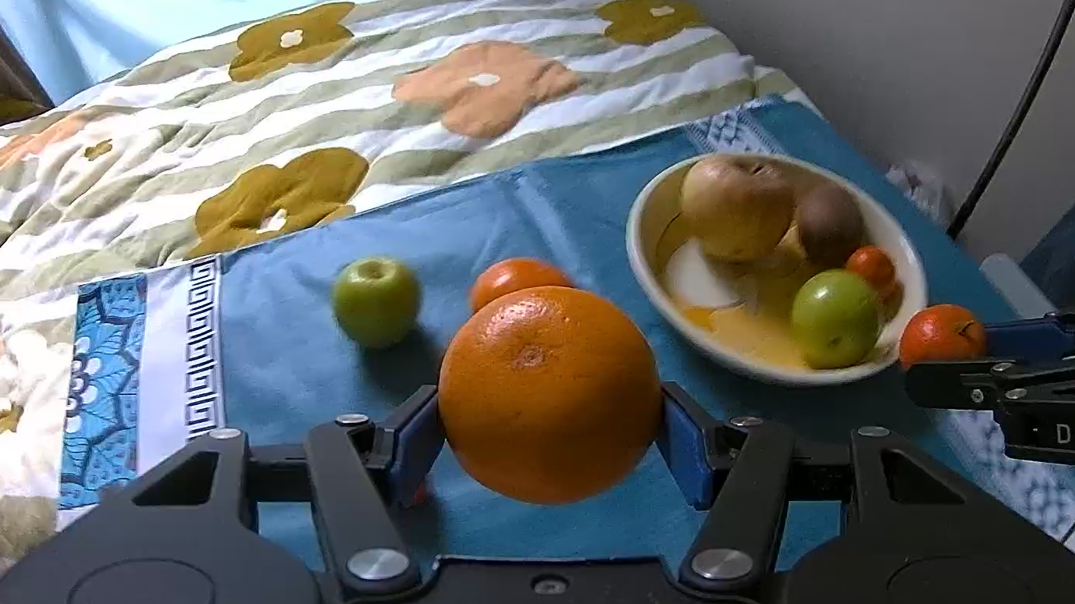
Moving straight from the camera at a steady speed, which of the large orange at <549, 384> or the green apple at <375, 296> would be reached later? The green apple
To separate the green apple from the large orange at <549, 384> by inserting the gripper between them, on which side of the large orange at <549, 384> does it enter in the image, right or left? Left
To swap the large orange at <549, 384> and the green apple, which way should someone at the camera slide the green apple, right or left? Right
